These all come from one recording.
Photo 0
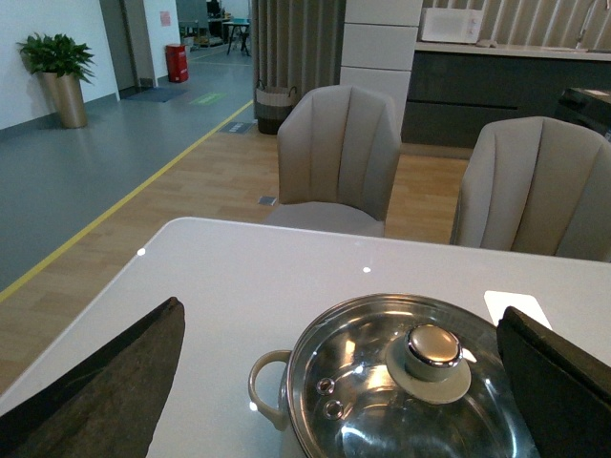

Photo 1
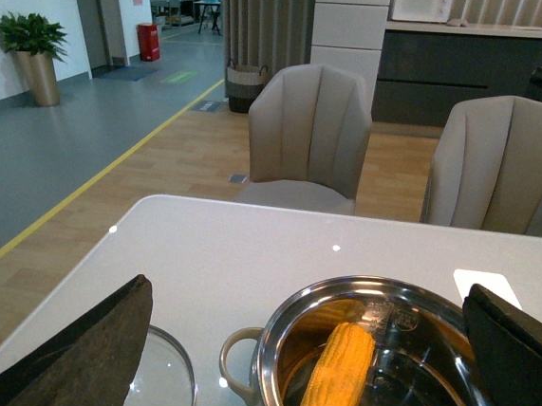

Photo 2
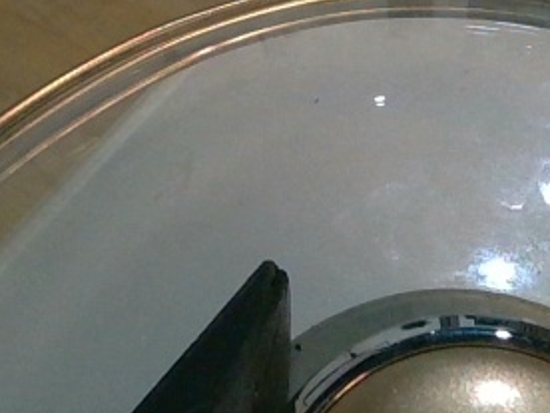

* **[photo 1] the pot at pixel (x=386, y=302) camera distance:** 16.3 inches
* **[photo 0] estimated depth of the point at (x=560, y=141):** 40.7 inches
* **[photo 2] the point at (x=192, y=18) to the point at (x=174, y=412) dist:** 4.6 inches
